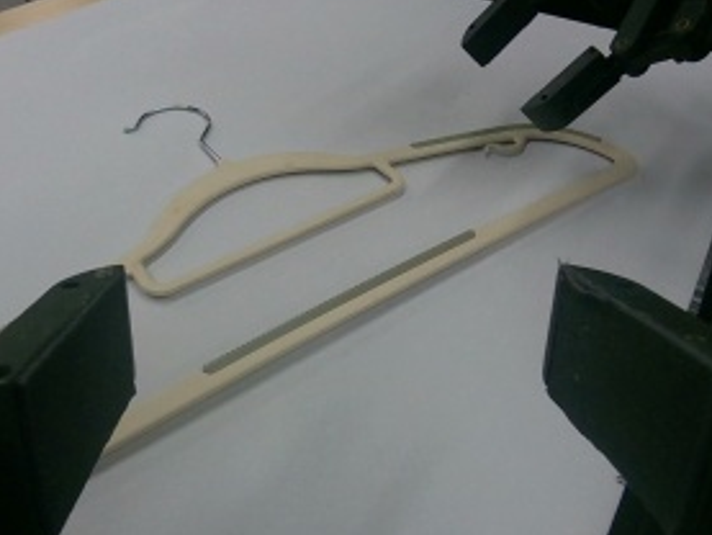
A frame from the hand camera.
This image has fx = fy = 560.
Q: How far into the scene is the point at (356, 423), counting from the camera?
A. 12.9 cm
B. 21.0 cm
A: B.
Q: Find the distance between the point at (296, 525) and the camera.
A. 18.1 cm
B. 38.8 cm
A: A.
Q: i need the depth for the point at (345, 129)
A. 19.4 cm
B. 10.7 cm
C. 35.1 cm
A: C.
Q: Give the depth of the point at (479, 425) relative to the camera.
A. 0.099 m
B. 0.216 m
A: B.
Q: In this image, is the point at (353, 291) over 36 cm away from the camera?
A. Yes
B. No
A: B.
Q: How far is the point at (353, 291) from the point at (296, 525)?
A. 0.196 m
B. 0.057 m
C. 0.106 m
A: C.
